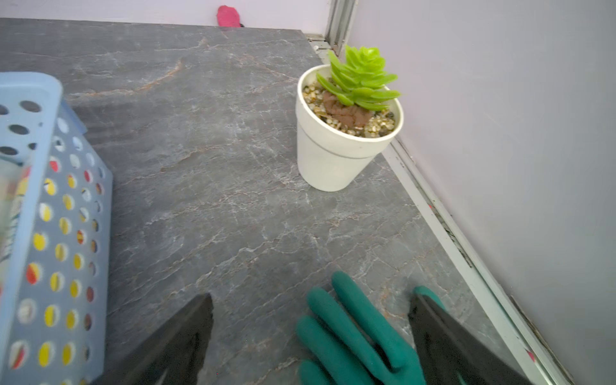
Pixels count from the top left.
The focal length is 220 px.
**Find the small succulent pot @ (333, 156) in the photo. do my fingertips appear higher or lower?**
lower

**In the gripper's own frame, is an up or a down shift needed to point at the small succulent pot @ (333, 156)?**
up

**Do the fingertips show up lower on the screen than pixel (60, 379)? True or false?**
false

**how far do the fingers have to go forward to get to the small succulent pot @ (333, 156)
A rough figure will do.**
109 mm

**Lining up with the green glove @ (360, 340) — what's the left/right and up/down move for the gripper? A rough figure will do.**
right by 34 mm, then down by 63 mm

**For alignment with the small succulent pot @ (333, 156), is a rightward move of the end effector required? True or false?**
true

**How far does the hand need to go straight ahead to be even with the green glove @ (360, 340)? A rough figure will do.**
25 mm

